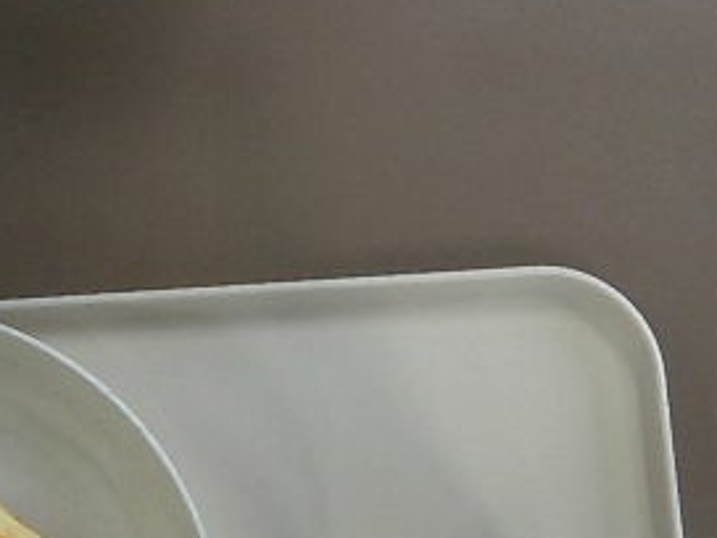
### Give an estimate of the distance between the tray at (x=425, y=420) and the surface at (x=125, y=262). Use metres. Roughly is fine. Number only.
0.10

### If you measured straight from the surface at (x=689, y=270) to the surface at (x=615, y=425) with a ruler, what would you get, in metres? Roughly is fine. Number only.
0.05

### What distance is the tray at (x=425, y=420) from the camera at, in metres? Roughly is fine. Number only.
0.36

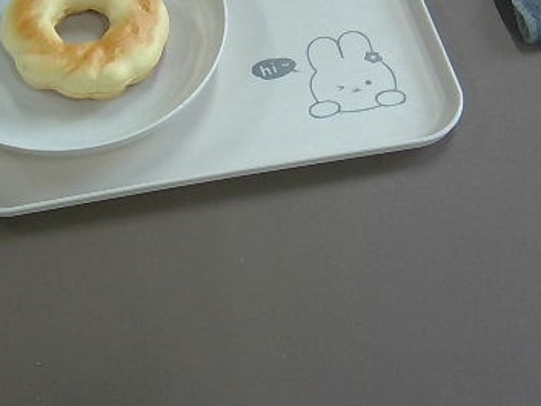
### Give an estimate of the distance between the surface at (x=360, y=13) and the surface at (x=309, y=379). Use metres. Roughly is fine. Number only.
0.25

### If you measured straight from the surface at (x=13, y=5) to the surface at (x=172, y=397) with a ruler, what would you get, in metres? Roughly is fine. Number only.
0.26

### What distance is the surface at (x=309, y=379) from the camera at, in metres? Roughly is fine. Number only.
0.37

